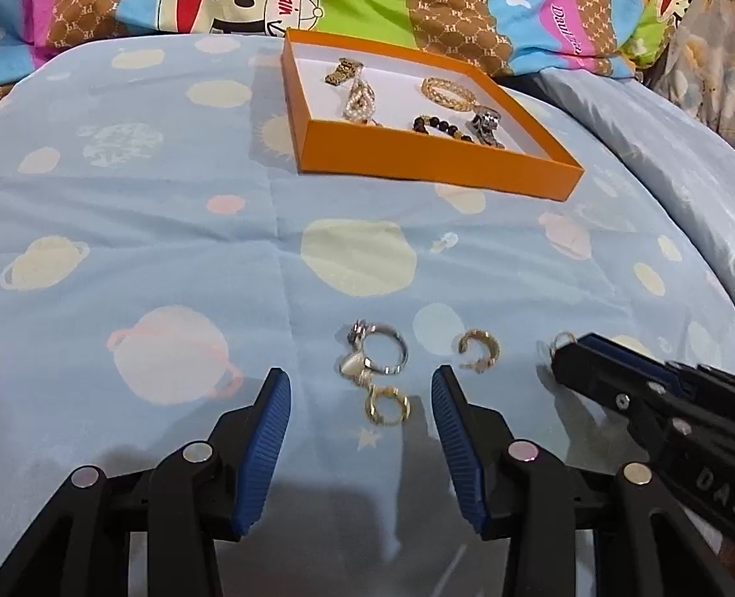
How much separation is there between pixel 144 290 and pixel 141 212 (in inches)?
1.86

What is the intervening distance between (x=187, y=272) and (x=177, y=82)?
0.647ft

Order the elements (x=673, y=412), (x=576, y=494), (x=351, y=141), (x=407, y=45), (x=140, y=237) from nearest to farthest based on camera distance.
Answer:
(x=576, y=494), (x=673, y=412), (x=140, y=237), (x=351, y=141), (x=407, y=45)

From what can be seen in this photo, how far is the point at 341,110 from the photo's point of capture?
0.271 meters

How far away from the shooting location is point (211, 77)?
0.866ft

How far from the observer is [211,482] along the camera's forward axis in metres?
0.072

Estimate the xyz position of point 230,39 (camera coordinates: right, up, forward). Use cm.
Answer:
(-13.9, 26.1, 32.6)

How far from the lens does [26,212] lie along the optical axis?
141 millimetres

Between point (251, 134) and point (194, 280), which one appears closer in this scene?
point (194, 280)

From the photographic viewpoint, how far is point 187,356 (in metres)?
0.129

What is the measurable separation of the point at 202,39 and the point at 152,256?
0.304m

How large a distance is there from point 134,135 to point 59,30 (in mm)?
358

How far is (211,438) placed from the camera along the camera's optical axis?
0.280ft

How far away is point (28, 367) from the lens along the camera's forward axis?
0.104 m

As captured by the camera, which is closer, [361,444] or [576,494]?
[576,494]

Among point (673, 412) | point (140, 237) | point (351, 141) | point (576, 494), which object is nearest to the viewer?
point (576, 494)

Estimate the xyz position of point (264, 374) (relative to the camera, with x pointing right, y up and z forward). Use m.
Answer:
(-0.036, -0.027, 0.134)

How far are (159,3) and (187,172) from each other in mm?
357

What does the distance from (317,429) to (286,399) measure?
19mm

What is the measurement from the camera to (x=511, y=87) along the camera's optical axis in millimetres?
511

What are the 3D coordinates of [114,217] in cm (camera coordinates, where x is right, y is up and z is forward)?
(-11.8, 3.6, 15.7)

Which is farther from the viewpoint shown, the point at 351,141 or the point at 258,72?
the point at 258,72

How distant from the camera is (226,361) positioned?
0.133 metres
